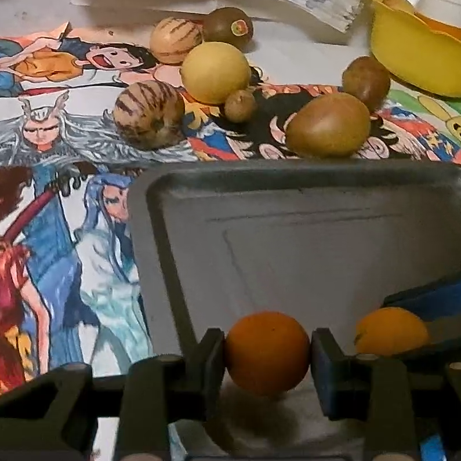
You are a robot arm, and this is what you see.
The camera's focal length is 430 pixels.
The yellow bowl — depth?
=> ~0.488 meters
The brown fruit located at (332, 125) — depth?
=> ~0.314 meters
The round yellow fruit located at (213, 70) — depth?
=> ~0.339 meters
The metal tray — depth?
=> ~0.264 meters
